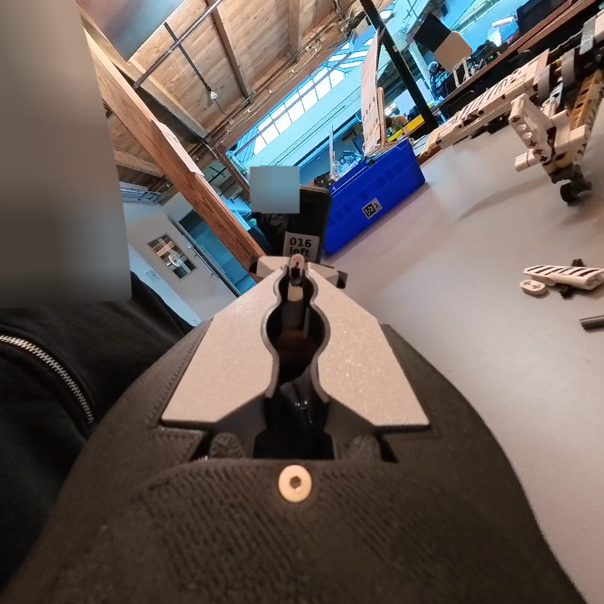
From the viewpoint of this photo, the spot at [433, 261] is 292 mm away.
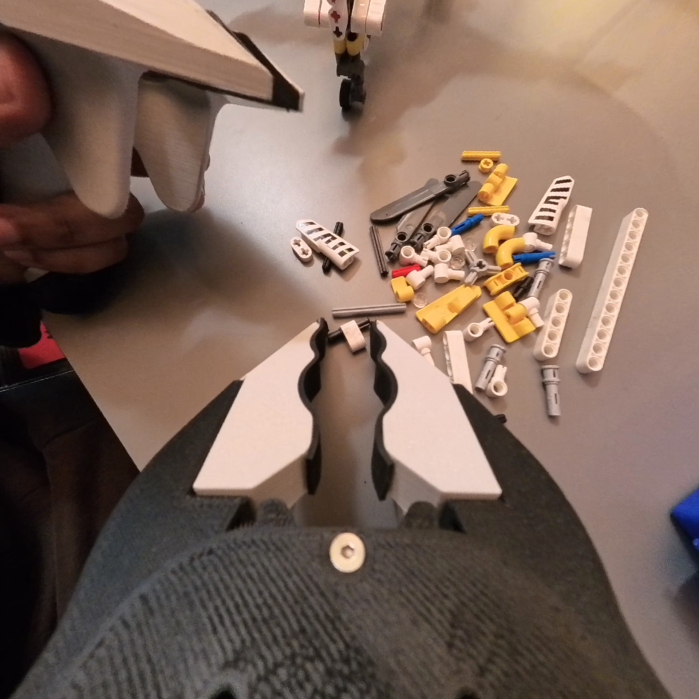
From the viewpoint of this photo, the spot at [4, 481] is 162 mm away.
